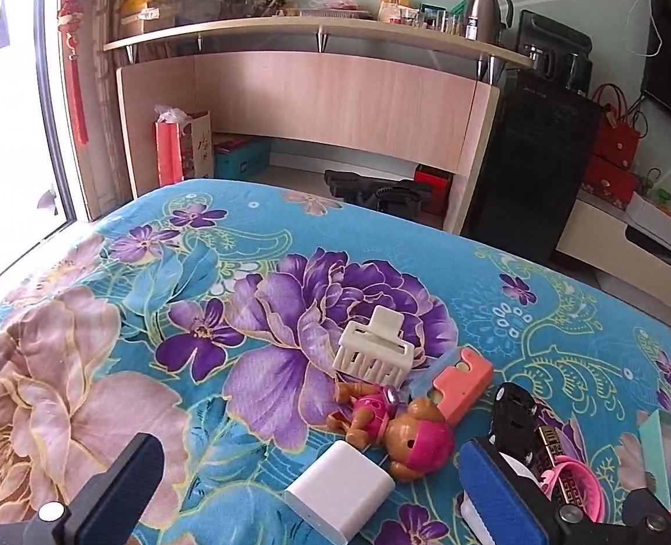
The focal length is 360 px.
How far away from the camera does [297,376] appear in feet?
0.765

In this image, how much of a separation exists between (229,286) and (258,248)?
2.64 inches

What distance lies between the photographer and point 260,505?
15.6 cm

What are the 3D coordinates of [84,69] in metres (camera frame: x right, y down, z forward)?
(-0.879, -0.809, 0.914)

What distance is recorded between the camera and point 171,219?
1.259ft

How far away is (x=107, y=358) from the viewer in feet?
0.701

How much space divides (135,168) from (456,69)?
4.503ft

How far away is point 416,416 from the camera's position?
181 millimetres

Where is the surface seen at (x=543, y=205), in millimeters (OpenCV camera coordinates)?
(745, -268, 1111)

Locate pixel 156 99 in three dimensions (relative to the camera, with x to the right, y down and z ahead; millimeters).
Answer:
(-693, -737, 1194)

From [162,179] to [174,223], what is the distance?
1067 millimetres

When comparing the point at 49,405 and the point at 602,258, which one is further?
the point at 602,258

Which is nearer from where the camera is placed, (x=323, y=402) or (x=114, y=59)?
(x=323, y=402)

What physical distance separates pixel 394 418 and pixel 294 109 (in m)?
1.441

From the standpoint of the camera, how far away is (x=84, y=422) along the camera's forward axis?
0.172 metres

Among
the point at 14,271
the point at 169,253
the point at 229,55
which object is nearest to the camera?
the point at 169,253

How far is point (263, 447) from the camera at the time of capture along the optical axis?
0.186m

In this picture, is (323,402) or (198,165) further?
(198,165)

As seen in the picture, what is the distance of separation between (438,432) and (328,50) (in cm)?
154.5

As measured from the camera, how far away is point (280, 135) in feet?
4.847

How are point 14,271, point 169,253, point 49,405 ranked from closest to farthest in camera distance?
point 49,405 < point 169,253 < point 14,271

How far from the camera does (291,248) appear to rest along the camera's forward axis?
0.359 metres

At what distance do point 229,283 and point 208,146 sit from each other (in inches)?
47.51
